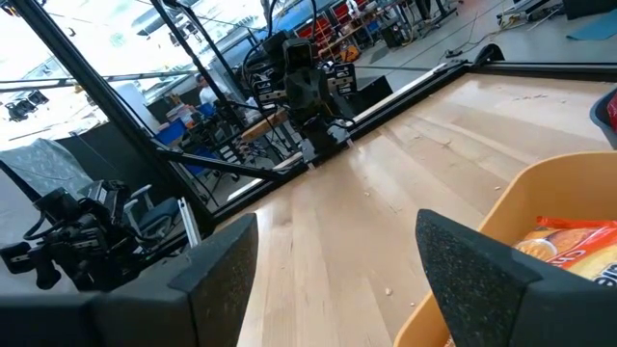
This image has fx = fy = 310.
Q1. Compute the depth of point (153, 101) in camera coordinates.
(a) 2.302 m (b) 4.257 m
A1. b

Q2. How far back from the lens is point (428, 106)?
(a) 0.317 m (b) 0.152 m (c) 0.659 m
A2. c

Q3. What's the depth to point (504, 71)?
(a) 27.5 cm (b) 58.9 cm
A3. b

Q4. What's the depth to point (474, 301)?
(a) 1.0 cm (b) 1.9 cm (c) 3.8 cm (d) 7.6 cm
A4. d

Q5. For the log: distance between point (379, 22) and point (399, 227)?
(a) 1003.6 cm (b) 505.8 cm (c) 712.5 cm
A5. b

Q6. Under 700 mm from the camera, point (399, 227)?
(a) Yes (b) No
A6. a

